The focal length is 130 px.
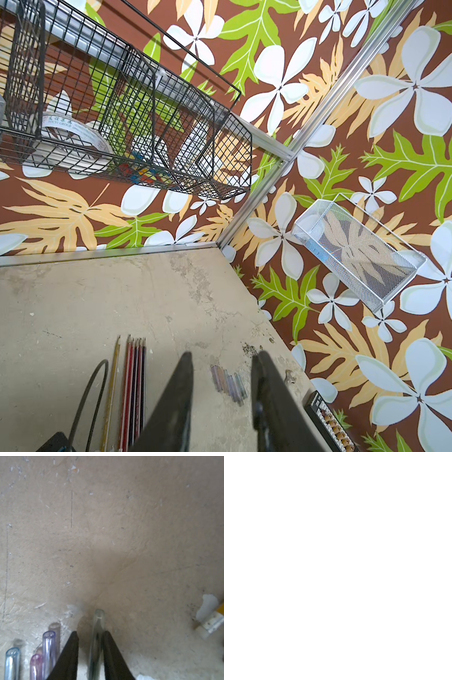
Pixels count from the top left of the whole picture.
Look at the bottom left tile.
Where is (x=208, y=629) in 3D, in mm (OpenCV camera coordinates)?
(65, 40, 101)

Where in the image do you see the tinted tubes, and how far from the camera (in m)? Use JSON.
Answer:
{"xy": [49, 648], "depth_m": 0.091}

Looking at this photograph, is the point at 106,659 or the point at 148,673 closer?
the point at 106,659

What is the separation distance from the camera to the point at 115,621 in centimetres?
10.0

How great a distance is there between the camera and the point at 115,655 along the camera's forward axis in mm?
72

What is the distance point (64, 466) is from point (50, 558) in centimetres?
6.7

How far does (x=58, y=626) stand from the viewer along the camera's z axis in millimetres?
94

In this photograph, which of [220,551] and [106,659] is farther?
[220,551]

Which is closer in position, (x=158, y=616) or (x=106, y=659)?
(x=106, y=659)

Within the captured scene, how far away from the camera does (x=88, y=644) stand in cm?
9.8

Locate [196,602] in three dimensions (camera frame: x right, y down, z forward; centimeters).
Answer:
(6.1, 2.4, 10.6)

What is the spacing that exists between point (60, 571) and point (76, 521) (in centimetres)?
3.8

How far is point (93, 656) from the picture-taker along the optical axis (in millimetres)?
95

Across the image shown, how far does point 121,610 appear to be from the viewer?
3.93 inches

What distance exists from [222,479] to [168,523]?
0.152ft

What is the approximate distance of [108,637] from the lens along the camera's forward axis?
87mm

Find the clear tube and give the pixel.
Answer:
(96, 640)

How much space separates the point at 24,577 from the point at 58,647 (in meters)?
0.06

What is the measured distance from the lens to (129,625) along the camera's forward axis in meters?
0.10
